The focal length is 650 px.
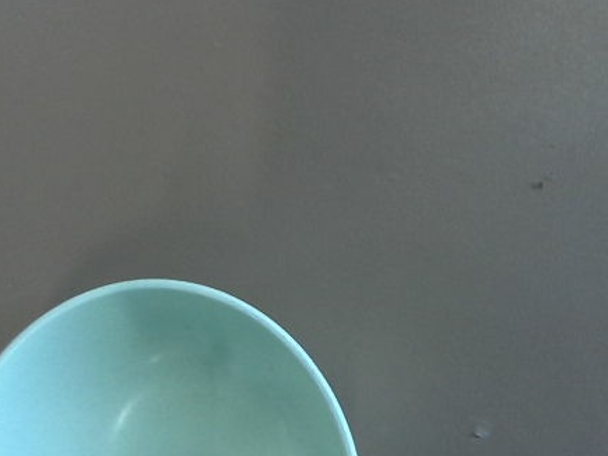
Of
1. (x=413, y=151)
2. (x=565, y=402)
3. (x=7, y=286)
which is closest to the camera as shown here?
(x=565, y=402)

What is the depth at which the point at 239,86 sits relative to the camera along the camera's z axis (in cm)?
27.2

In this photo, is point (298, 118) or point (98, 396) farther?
point (298, 118)

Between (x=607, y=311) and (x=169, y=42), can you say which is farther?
(x=169, y=42)

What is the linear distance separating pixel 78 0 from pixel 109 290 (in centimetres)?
15.0

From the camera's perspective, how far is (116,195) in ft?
0.901

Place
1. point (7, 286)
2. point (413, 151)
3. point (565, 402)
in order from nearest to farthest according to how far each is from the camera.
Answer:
point (565, 402)
point (413, 151)
point (7, 286)

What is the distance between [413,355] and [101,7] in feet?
0.671

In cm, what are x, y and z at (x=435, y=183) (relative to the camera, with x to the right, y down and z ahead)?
(5.1, -1.7, 25.1)

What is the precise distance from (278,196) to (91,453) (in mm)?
121

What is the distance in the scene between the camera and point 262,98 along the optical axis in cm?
27.0

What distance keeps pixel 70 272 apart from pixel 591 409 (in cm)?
20.9

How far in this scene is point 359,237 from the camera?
253mm

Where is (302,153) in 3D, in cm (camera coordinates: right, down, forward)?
(-0.1, -3.1, 26.3)

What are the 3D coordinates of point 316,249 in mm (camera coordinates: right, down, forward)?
(5, 9, 256)

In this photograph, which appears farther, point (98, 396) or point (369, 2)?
point (369, 2)

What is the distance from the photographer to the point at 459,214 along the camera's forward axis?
248 millimetres

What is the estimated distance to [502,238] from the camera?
24.4 centimetres

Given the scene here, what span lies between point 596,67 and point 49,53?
0.765ft

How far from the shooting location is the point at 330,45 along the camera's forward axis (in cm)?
26.8

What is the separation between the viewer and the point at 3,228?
0.925ft

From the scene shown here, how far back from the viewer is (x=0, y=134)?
0.290m

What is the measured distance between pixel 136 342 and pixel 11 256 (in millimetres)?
82
